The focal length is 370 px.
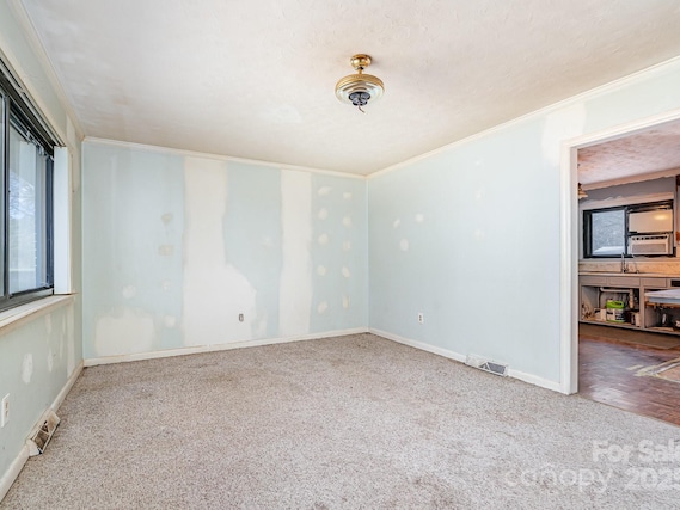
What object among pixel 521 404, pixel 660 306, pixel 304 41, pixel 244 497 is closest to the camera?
pixel 244 497

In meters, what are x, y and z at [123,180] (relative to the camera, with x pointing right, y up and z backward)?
(-2.34, 0.80, -4.00)

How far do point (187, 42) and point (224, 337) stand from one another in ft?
10.8

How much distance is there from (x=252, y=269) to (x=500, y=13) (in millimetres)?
3659

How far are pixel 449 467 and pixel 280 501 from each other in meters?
0.89

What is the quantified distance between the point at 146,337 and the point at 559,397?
4.02 meters

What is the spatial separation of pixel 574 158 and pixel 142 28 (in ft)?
10.4

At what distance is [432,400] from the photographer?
289 cm

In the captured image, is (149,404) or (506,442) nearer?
(506,442)

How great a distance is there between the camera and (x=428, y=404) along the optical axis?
282 cm

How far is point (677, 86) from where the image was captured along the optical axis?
2445mm

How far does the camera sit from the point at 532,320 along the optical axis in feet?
10.9

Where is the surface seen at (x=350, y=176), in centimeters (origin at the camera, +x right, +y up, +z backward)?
(15, 114, -542)

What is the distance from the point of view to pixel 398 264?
4929mm

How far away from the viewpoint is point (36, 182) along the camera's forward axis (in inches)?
108

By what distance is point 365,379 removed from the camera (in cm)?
341

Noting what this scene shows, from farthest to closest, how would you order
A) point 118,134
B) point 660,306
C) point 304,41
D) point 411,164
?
point 660,306 → point 411,164 → point 118,134 → point 304,41

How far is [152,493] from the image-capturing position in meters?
1.74

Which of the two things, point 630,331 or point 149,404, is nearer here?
point 149,404

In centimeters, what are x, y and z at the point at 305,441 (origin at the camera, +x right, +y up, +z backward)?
(-21, -112, -225)

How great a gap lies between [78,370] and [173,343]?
3.08ft

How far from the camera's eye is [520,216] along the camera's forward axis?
11.2 feet

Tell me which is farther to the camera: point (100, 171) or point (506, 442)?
point (100, 171)
